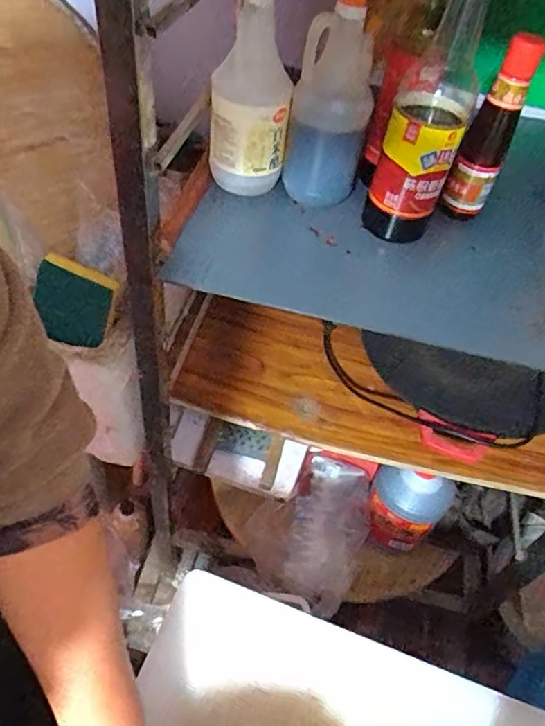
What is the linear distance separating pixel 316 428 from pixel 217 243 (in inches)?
13.11

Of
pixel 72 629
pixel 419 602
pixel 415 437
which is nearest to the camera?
pixel 72 629

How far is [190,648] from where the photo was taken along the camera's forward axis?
0.490 meters

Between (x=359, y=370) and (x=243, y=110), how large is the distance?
486 mm

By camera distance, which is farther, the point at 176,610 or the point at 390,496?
the point at 390,496

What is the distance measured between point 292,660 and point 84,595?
0.762 ft

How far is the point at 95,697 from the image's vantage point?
0.361m

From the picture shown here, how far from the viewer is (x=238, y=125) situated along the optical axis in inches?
22.17

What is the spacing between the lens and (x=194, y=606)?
1.676 feet

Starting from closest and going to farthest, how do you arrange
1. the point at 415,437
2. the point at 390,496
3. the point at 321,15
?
the point at 321,15, the point at 415,437, the point at 390,496

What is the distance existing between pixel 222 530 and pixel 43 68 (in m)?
0.831

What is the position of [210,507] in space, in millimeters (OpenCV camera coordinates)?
(-122, 285, 1058)

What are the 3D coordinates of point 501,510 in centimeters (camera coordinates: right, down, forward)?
(41.4, 26.7, 96.2)

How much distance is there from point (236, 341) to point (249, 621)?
517 millimetres

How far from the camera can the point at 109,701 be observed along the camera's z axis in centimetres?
36.6

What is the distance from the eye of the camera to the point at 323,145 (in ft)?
1.877

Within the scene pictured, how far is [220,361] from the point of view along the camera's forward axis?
2.968ft

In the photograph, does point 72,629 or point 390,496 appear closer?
point 72,629

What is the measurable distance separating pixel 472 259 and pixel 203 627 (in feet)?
1.582

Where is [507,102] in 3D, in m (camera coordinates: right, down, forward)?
(0.236, -0.261, 0.532)

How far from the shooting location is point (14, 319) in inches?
11.26

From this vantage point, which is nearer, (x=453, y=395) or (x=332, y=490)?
(x=453, y=395)

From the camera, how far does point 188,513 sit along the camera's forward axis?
3.486ft
